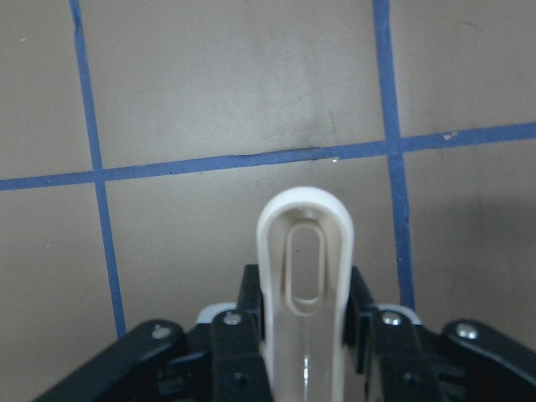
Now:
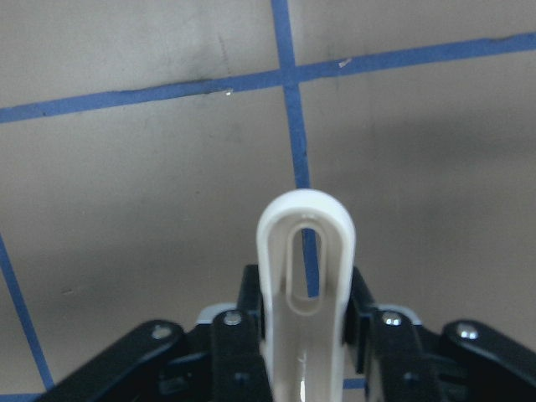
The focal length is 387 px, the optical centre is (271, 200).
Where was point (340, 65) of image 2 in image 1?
[445, 138]
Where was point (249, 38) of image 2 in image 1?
[358, 113]
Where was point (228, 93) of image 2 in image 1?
[334, 160]
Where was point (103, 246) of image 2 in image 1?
[205, 294]
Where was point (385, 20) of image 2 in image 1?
[493, 97]
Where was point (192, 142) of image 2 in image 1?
hidden
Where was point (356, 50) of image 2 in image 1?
[462, 124]
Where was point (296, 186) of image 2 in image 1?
[397, 251]
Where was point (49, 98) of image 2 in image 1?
[177, 159]
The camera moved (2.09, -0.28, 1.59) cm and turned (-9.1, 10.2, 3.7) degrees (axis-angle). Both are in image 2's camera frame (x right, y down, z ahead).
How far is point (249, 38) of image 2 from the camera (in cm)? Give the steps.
Match in image 1: (358, 113)
Lens distortion: small
With the camera's turn undone = (358, 113) rotated by (9.1, -10.2, -3.7) degrees = (282, 45)
Parallax in x = 282 - 249 = 33 px
Pixels from centre = 282 - 271 = 11 px
Depth = (focal length · move right - pixels from centre · move ahead) / parallax = (387 · 2.09 - 11 · 1.59) / 33 = (808.83 - 17.49) / 33 = 791.34 / 33 = 24.0 cm
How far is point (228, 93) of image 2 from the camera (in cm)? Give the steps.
Match in image 1: (334, 160)
Lens distortion: small
With the camera's turn undone = (334, 160) rotated by (9.1, -10.2, -3.7) degrees = (261, 95)
Parallax in x = 261 - 228 = 33 px
Pixels from centre = 261 - 271 = -10 px
Depth = (focal length · move right - pixels from centre · move ahead) / parallax = (387 · 2.09 - (-10) · 1.59) / 33 = (808.83 - (-15.9)) / 33 = 824.73 / 33 = 25.0 cm
